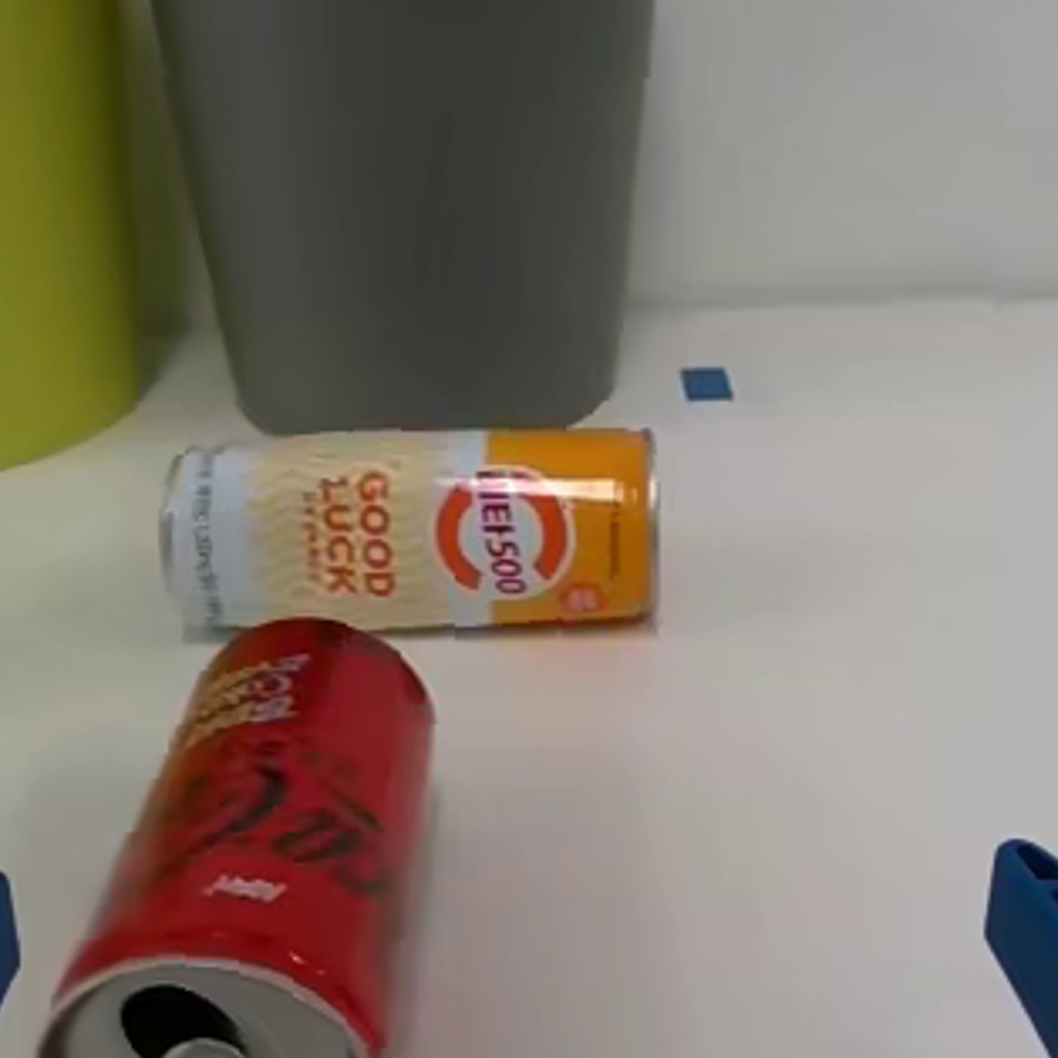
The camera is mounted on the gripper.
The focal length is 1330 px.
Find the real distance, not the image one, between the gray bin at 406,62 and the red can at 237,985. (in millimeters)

313mm

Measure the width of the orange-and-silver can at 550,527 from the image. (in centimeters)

5cm

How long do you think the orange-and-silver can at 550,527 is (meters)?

0.13m

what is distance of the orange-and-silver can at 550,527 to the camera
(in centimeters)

35cm

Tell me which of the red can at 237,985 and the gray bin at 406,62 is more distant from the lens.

The gray bin

